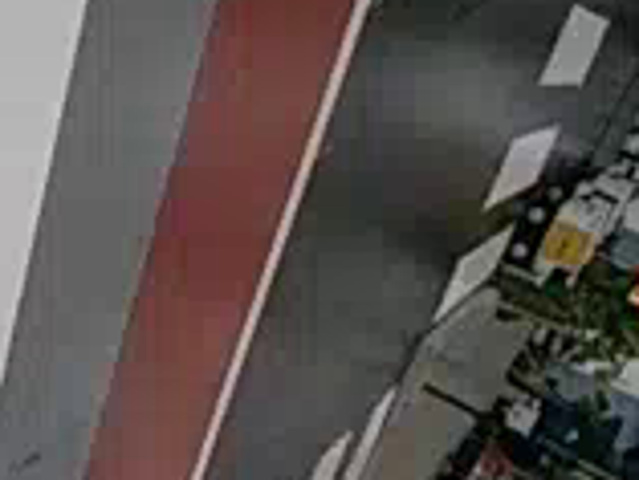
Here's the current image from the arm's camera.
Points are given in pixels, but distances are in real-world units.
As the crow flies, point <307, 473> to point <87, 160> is 13 feet.
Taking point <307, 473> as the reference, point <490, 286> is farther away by 11 feet.
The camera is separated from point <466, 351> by 29 feet.
